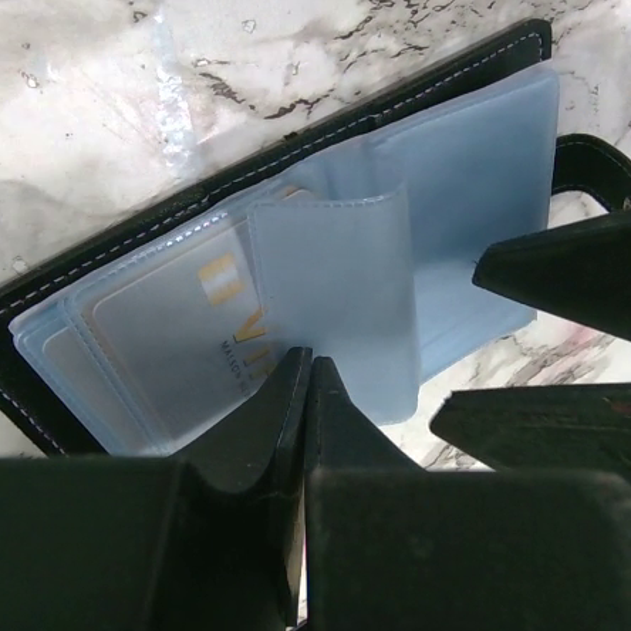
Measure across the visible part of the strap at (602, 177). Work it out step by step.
Real span ≈ 1.8 cm
Endpoints: (595, 200), (612, 146)
Span in the image = √((612 − 595)² + (200 − 146)²) = 57 px
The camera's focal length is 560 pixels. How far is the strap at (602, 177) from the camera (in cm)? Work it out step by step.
Depth = focal length × real span / span in the image = 560 × 1.8 / 57 = 17.7 cm
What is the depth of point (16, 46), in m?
0.090
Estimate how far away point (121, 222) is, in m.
0.114
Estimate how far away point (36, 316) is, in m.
0.105
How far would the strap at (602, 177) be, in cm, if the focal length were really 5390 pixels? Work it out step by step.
Depth = focal length × real span / span in the image = 5390 × 1.8 / 57 = 170.2 cm
